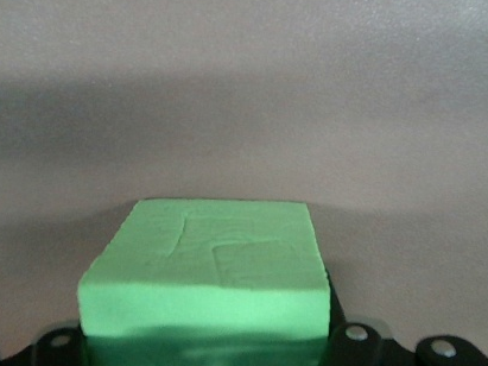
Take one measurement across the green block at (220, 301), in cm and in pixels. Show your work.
Actual size ≈ 5.8 cm
Opposite edges: (80, 301), (329, 301)
Size in the image = 329 − 80 = 249 px
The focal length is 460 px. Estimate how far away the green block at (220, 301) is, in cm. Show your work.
Depth = focal length × actual size ÷ size in the image = 460 × 5.8 ÷ 249 = 10.7 cm
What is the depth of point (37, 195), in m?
0.167
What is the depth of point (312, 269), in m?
0.115
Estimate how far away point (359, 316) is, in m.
0.171
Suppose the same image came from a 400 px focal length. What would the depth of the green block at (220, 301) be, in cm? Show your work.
Depth = focal length × actual size ÷ size in the image = 400 × 5.8 ÷ 249 = 9.3 cm
